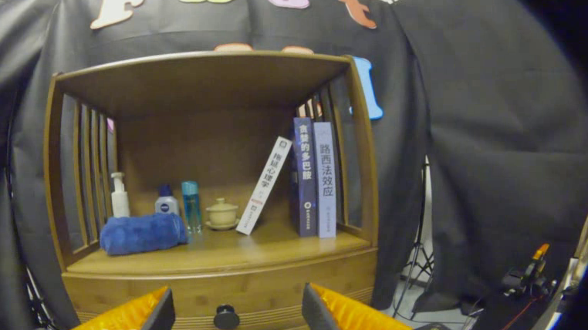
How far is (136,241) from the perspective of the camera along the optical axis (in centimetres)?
38.0

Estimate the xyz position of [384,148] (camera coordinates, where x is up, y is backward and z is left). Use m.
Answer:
(0.082, -0.958, -0.362)

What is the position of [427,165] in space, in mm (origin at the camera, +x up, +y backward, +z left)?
(19, -1083, -642)

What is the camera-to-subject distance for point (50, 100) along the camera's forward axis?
0.256m

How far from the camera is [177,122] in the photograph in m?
0.666

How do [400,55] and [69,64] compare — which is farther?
[400,55]

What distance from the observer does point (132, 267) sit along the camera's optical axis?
317 millimetres

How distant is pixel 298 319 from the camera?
37.0 cm

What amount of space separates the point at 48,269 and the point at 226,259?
654mm

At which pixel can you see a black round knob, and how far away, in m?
(226,317), 0.315 m

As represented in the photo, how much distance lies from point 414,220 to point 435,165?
0.308 m

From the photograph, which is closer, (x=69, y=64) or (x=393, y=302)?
(x=69, y=64)

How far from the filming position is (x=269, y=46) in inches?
32.73

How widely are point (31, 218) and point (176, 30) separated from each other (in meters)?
0.864

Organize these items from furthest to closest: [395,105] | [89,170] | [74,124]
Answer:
[395,105] → [89,170] → [74,124]

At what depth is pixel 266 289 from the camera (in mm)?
357

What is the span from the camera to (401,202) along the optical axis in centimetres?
100.0

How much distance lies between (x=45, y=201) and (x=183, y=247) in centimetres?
51.9
